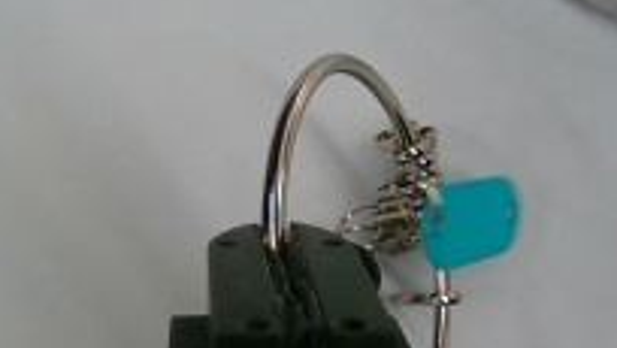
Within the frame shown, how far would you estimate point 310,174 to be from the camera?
21.6 centimetres

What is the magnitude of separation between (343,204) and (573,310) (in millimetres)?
75

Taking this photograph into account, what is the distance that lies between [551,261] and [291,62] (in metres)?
0.10

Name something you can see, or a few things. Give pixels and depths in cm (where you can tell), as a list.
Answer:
- thin silver metal key ring [322, 143]
- small turquoise plastic tag [470, 219]: 18.9 cm

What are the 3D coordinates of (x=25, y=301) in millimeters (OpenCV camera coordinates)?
(-101, 45, 221)

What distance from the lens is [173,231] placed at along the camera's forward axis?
0.22 m

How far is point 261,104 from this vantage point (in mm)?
219

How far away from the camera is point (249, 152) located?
21.8 centimetres

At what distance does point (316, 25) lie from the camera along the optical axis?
22.0 cm

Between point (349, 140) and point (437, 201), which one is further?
point (349, 140)

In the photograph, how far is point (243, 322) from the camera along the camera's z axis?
8.0 cm

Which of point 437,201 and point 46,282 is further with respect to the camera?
point 46,282

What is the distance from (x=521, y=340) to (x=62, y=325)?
0.497 ft

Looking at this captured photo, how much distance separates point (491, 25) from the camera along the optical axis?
0.21 m

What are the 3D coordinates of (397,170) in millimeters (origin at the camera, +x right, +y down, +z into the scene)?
(27, 0, 210)

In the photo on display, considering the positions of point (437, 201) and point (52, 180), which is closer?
point (437, 201)

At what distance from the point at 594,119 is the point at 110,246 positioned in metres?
0.16

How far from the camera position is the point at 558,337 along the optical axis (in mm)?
206
